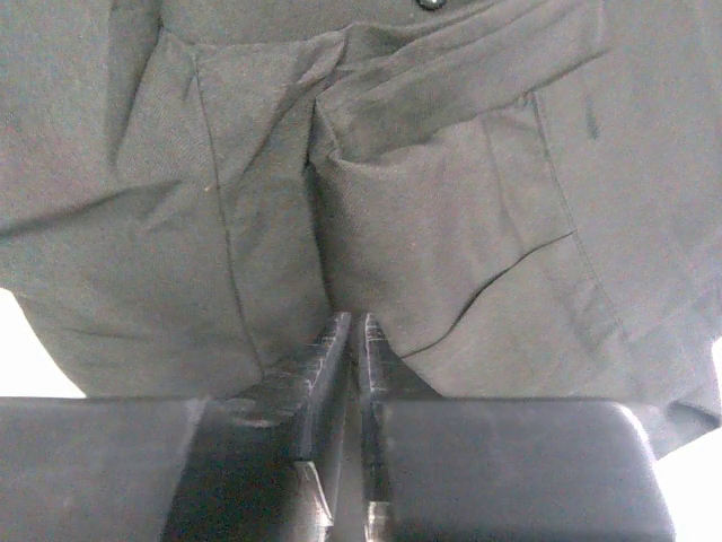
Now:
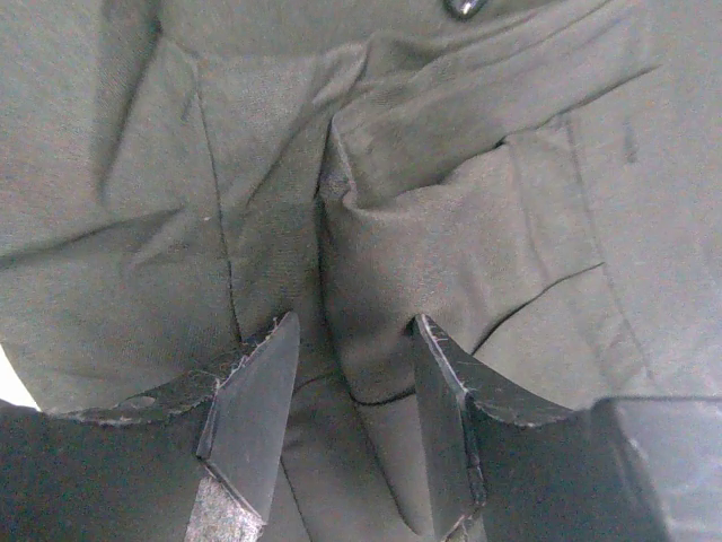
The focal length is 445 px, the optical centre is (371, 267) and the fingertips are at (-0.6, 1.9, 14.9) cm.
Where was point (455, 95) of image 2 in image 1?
[427, 76]
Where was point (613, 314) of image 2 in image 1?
[585, 280]
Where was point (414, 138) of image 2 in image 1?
[392, 117]
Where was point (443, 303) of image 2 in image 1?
[429, 268]
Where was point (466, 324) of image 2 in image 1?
[449, 289]
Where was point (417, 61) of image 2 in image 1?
[392, 46]
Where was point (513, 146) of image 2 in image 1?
[484, 121]
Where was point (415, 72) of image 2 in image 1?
[390, 55]
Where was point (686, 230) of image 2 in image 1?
[650, 201]
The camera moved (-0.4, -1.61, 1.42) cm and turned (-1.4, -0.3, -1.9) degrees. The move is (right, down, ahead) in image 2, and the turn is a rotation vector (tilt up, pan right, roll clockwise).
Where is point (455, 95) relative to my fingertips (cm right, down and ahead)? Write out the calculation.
In image 1: (427, 76)
Lens distortion: small
Without the rotation = (427, 76) rotated by (1.4, 0.3, 1.9) degrees = (437, 65)
Parallax in y = 65 − 95 = -30 px
Pixels from centre = 65 − 267 = -202 px
Depth = (focal length × move down − pixels from centre × move ahead) ÷ parallax = (445 × (-1.61) − (-202) × 1.42) ÷ (-30) = (-716.45 − (-286.84)) ÷ (-30) = -429.61 ÷ (-30) = 14.3 cm
Right of the camera = (x − centre x) × depth ÷ focal length = (455 − 371) × 14.3 ÷ 445 = 2.7 cm
Down from the camera = (y − centre y) × depth ÷ focal length = (95 − 267) × 14.3 ÷ 445 = -5.5 cm
Offset = (right, down, depth) − fingertips = (2.7, -5.5, 14.3) − (-0.6, 1.9, 14.9) = (3.3, -7.4, -0.6) cm
Between the fingers? no
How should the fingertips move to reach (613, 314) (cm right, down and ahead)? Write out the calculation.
In image 1: (585, 280)
Lens distortion: small
Without the rotation = (585, 280) rotated by (1.4, 0.3, 1.9) degrees = (587, 276)
Parallax in y = 276 − 314 = -38 px
Pixels from centre = 276 − 267 = 9 px
Depth = (focal length × move down − pixels from centre × move ahead) ÷ parallax = (445 × (-1.61) − 9 × 1.42) ÷ (-38) = (-716.45 − 12.78) ÷ (-38) = -729.23 ÷ (-38) = 19.2 cm
Right of the camera ≈ 10.6 cm
Down from the camera ≈ 2.0 cm
Offset = (right, down, depth) − fingertips = (10.6, 2.0, 19.2) − (-0.6, 1.9, 14.9) = (11.2, 0.1, 4.3) cm
Between the fingers? no
